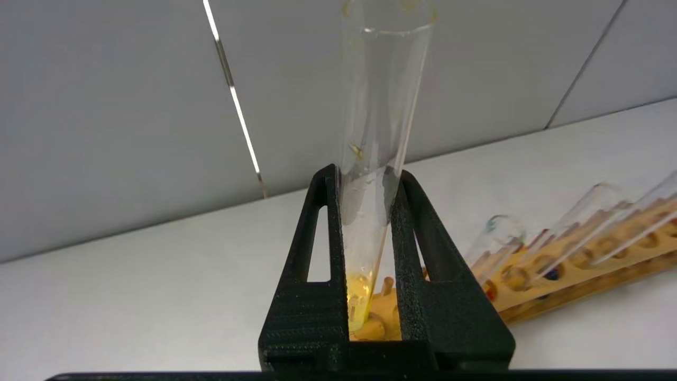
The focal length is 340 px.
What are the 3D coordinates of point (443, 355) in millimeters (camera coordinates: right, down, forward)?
(21, 32, 66)

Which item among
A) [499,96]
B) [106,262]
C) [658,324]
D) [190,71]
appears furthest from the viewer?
[499,96]

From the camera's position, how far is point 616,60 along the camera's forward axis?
42.4 centimetres

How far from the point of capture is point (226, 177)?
0.40m

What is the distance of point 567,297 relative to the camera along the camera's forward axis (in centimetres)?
32.3

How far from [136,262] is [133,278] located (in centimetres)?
1.8

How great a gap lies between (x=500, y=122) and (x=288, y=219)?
0.30 metres

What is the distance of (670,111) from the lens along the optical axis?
500 millimetres

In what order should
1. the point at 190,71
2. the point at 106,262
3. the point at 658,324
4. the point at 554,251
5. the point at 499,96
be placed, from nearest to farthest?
the point at 554,251 < the point at 190,71 < the point at 658,324 < the point at 106,262 < the point at 499,96

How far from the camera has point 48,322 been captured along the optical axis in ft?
1.12

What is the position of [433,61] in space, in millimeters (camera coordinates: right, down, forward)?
(102, -131, 350)

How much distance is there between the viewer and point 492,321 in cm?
7.0

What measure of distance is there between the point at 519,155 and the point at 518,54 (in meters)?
0.14

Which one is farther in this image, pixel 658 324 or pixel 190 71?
pixel 658 324

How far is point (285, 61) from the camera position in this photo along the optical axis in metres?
0.31

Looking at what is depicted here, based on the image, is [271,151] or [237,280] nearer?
[237,280]

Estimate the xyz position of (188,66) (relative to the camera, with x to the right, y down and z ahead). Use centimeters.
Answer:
(-12.4, -10.3, 28.8)

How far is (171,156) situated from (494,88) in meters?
0.37

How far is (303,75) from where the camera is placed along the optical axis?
32.7cm

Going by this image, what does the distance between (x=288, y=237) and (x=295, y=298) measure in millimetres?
317

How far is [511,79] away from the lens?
39.7 cm

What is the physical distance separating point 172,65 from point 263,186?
179mm

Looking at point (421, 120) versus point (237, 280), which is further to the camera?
point (421, 120)
